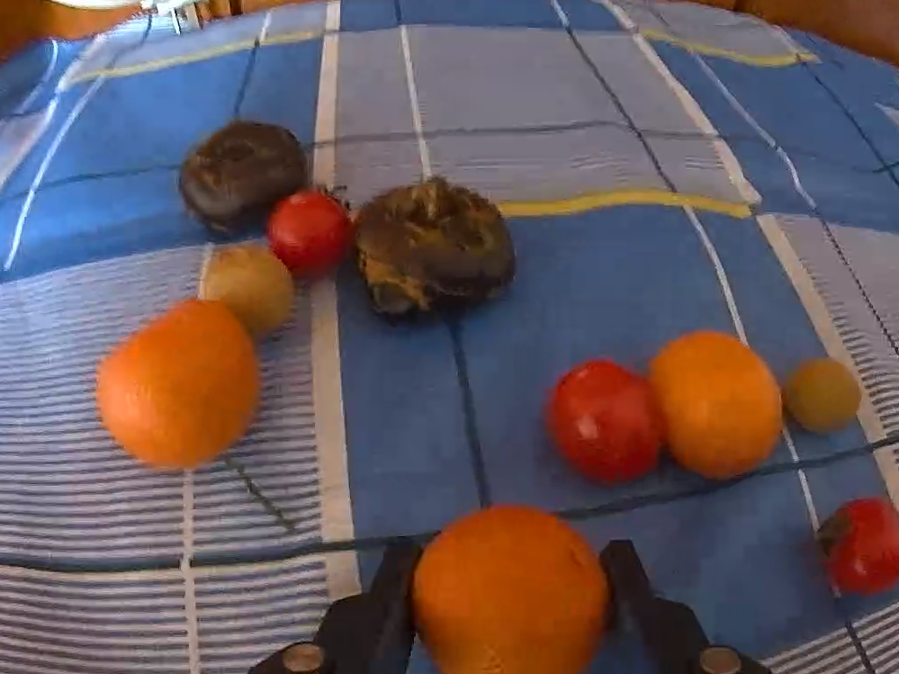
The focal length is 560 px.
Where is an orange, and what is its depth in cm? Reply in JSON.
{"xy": [510, 591], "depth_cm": 9.6}
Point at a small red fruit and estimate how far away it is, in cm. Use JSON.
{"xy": [865, 546], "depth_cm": 12.2}
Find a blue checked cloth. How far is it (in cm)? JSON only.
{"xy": [685, 169], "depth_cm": 20.9}
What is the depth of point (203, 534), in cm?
11.9
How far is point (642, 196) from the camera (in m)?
0.197
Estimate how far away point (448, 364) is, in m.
0.152
